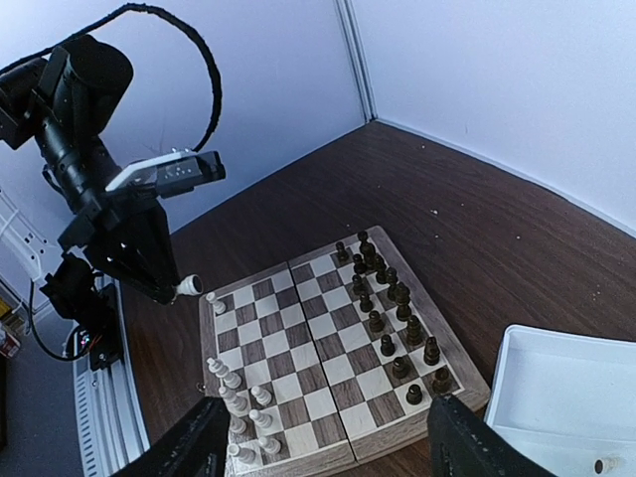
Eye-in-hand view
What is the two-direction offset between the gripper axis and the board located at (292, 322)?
left: 3.9 centimeters / down: 16.9 centimeters

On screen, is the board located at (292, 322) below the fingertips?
no

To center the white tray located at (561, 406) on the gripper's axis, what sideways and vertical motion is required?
right: 23.9 centimeters / down: 17.1 centimeters

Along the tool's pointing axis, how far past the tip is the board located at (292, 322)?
26.0 centimeters

